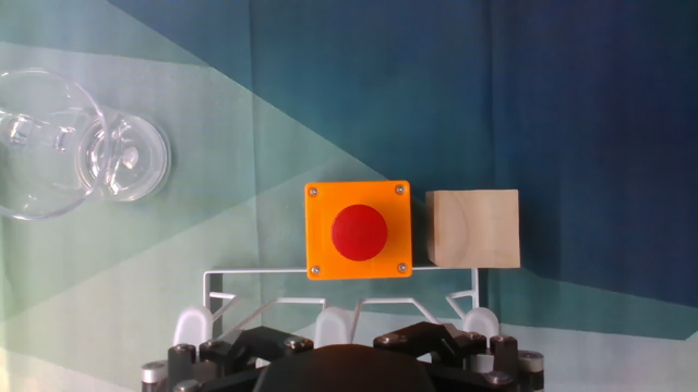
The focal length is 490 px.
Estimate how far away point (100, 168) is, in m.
0.424
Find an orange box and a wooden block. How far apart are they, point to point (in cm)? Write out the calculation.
Orange box: pixel (358, 231), depth ≈ 34.2 cm
Wooden block: pixel (470, 228), depth ≈ 37.4 cm
Offset across the image ≈ 8.6 cm
Depth offset = 37.4 - 34.2 = 3.2 cm
Straight-line distance = sqrt(offset across the image^2 + depth offset^2) = sqrt(8.6^2 + 3.2^2) = 9.2 cm
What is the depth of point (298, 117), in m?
0.428
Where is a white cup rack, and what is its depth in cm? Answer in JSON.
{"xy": [281, 299], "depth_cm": 42.4}
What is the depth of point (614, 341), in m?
0.436
